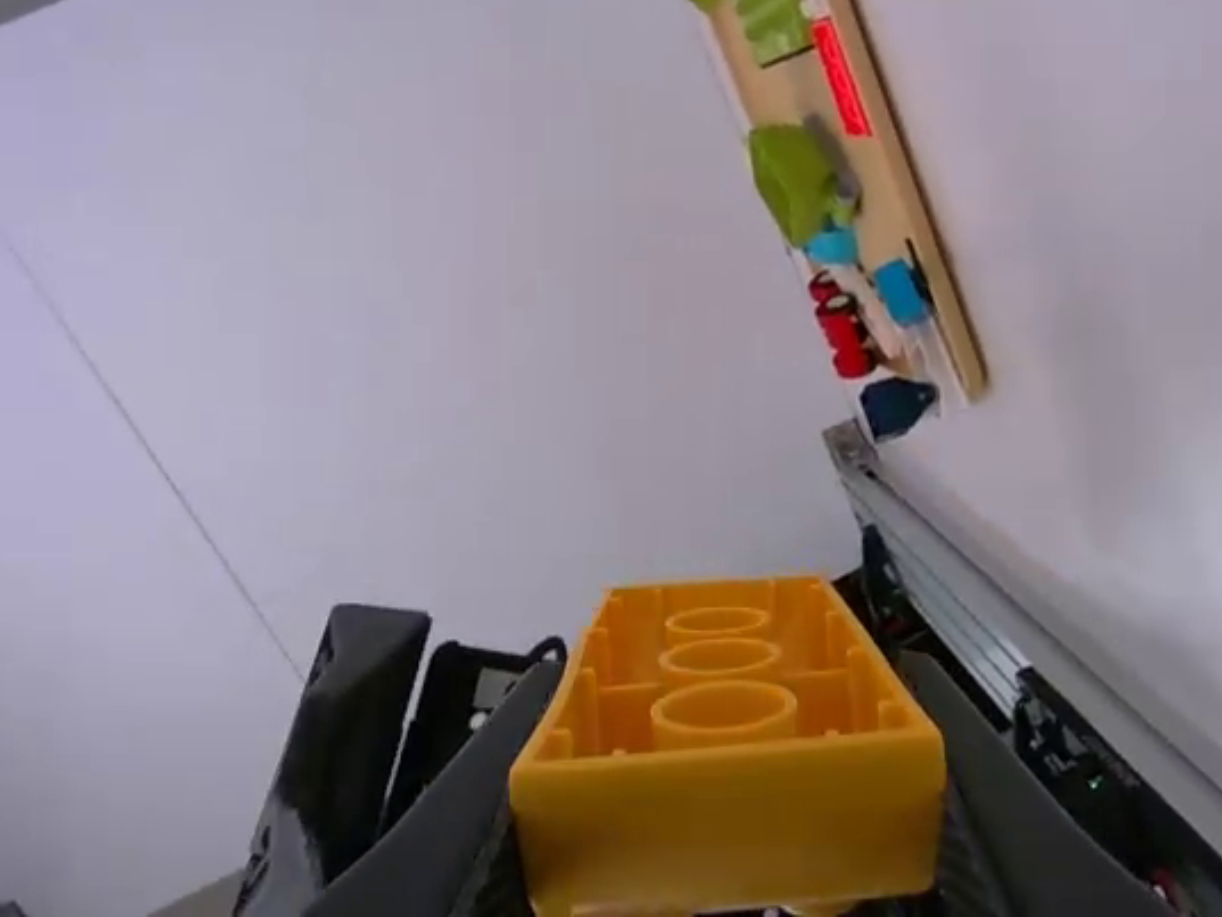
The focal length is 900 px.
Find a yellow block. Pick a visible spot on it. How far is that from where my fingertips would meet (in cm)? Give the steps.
Where the fingertips would meet: pixel (737, 708), depth ≈ 9.5 cm
Yellow block: pixel (731, 752), depth ≈ 7.3 cm
Ahead = object depth - fingertip depth = 7.3 - 9.5 = -2.2 cm
Right of the fingertips ≈ -0.1 cm
Down from the fingertips ≈ -0.4 cm
Straight-line distance = √(ahead² + right² + down²) = √((-2.2)² + (-0.1)² + (-0.4)²) = 2.2 cm
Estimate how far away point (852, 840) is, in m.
0.074
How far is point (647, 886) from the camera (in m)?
0.074
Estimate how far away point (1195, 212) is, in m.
0.285
